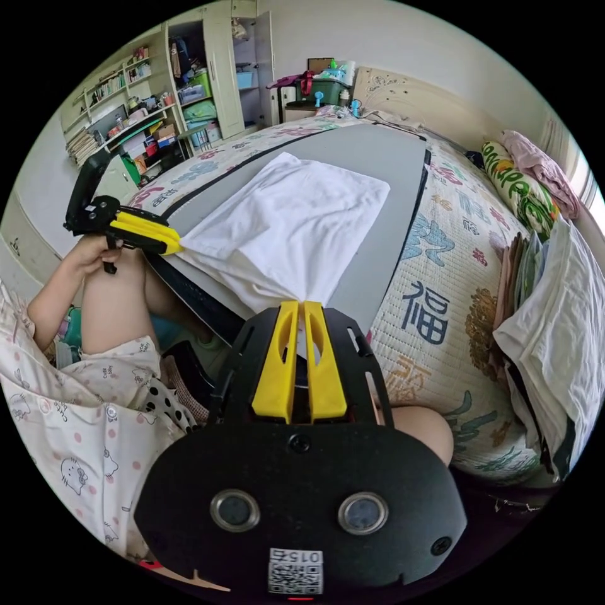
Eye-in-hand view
Roughly how much farther back than the surface at <446, 346> is the surface at <183, 227>?
[a] 0.05 m
[b] 0.09 m
Answer: b
Checking: how far is the surface at <351, 225> from my camera right now?
[a] 0.49 m
[b] 0.28 m
[c] 0.88 m
Answer: b
I'd like to know which is nearer the camera: the surface at <402, 192> or the surface at <450, 383>.
[a] the surface at <402, 192>
[b] the surface at <450, 383>
Answer: b
camera to the surface at <403, 234> distance pls
[a] 0.29 m
[b] 0.96 m
[c] 0.53 m
[d] 1.76 m
Answer: a
